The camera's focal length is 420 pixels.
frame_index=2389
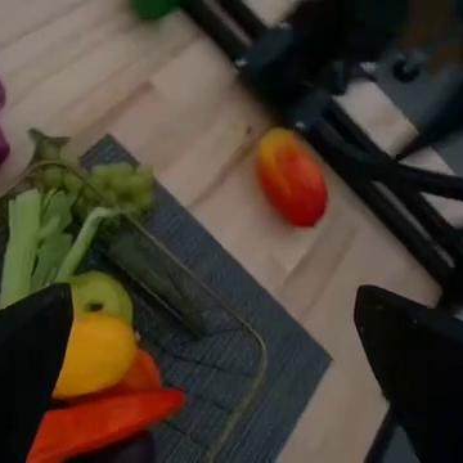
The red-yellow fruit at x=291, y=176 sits 46.5 cm from the camera.
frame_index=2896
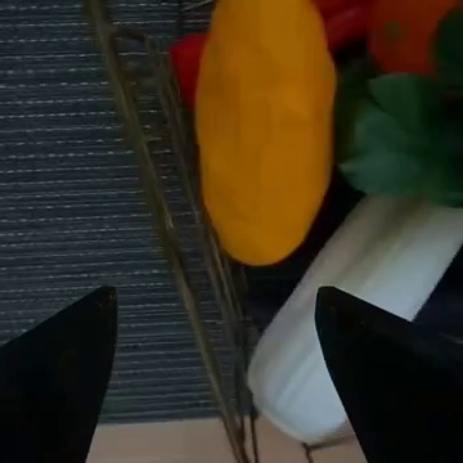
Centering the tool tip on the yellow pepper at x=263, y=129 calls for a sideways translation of 1.7 cm to the right.
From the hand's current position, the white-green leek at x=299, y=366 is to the right.
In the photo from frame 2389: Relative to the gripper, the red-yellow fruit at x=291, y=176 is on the right.
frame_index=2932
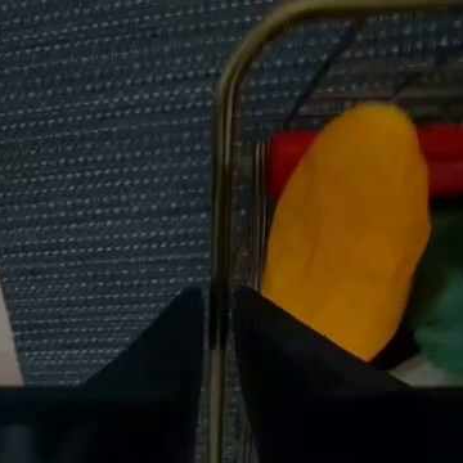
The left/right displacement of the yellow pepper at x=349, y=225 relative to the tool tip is 3.6 cm to the right.
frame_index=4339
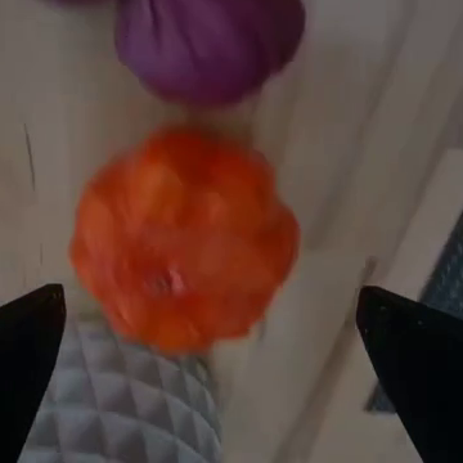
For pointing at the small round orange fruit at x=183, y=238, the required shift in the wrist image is up.
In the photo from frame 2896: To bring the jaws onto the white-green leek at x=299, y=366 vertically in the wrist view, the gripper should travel 5.0 cm down.
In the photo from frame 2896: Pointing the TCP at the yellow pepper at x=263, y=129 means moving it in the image up.
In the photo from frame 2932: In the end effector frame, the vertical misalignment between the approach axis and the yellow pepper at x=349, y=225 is 1.8 cm up.
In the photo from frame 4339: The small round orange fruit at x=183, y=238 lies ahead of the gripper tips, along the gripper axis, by 1.8 cm.
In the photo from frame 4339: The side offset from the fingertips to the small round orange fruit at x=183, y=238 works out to 1.0 cm to the left.
